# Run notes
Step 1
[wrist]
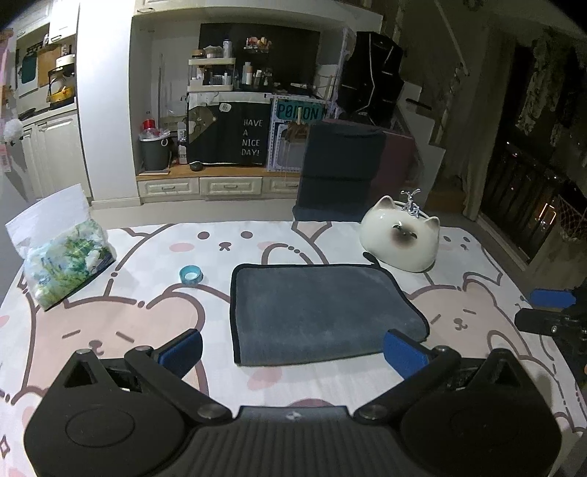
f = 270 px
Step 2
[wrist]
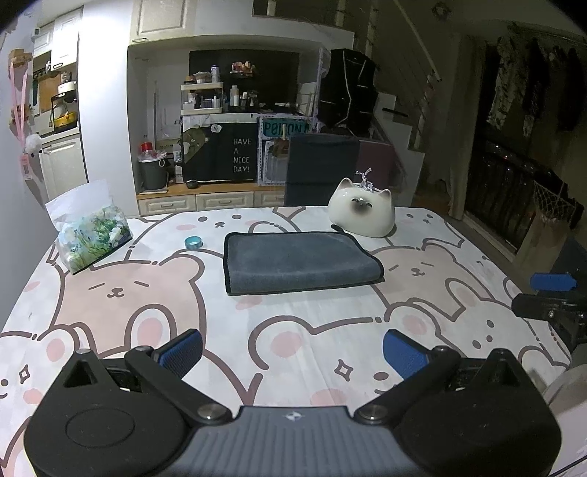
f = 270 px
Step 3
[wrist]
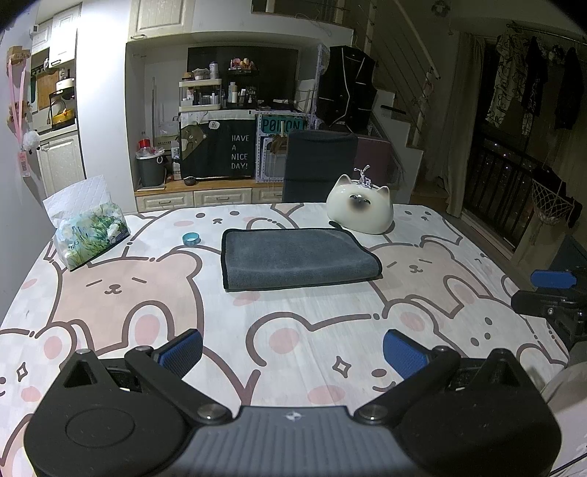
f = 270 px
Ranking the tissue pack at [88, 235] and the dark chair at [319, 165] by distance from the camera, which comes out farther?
The dark chair.
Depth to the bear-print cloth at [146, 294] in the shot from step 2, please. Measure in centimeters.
43.9 cm.
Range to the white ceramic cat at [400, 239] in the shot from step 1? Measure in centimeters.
50.2 cm.
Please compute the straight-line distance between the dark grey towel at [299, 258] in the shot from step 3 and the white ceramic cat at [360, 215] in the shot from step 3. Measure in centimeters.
21.3 cm.
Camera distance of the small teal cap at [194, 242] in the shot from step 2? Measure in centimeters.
56.5 cm.
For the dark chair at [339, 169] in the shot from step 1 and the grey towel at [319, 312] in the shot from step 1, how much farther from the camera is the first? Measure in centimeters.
77.8 cm.
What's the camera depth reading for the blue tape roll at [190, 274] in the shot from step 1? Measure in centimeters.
43.8 cm.
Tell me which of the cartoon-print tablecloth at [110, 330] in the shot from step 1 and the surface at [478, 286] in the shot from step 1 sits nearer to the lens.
The cartoon-print tablecloth at [110, 330] in the shot from step 1.
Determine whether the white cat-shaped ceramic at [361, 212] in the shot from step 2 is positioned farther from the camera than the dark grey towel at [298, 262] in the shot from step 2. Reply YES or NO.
YES.
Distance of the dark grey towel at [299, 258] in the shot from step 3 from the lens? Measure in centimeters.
53.7 cm.
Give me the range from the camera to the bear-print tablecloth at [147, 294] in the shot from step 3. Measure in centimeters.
43.3 cm.
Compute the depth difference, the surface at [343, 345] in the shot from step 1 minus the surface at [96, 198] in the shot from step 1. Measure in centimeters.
-140.7 cm.
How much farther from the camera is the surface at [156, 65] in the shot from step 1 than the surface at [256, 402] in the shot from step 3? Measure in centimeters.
122.3 cm.
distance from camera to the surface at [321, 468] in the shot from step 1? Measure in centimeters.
4.2 cm.
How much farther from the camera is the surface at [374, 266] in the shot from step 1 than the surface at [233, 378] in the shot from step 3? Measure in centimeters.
18.9 cm.
